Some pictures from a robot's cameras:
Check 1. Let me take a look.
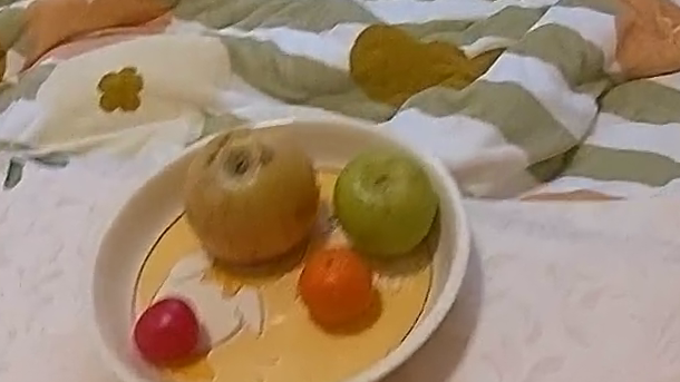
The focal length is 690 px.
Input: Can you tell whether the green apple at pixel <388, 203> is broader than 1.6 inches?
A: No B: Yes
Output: B
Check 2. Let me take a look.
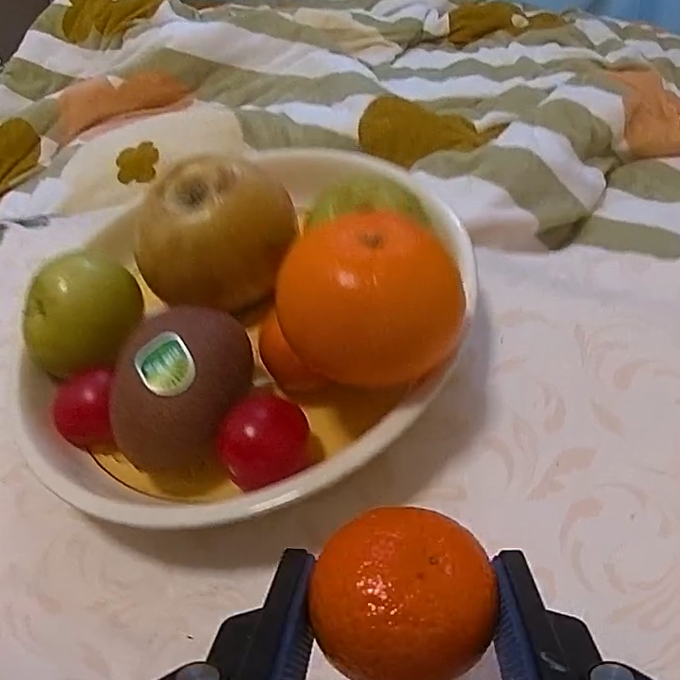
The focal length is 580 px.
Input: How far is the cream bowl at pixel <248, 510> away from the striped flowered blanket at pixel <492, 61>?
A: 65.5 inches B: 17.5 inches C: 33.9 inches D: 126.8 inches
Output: C
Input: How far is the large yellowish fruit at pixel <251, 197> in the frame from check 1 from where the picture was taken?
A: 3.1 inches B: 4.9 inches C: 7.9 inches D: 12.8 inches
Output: D
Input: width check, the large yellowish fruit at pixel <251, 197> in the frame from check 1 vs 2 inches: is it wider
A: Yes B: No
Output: A
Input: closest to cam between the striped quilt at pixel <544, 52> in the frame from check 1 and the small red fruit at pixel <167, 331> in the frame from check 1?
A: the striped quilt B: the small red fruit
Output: B
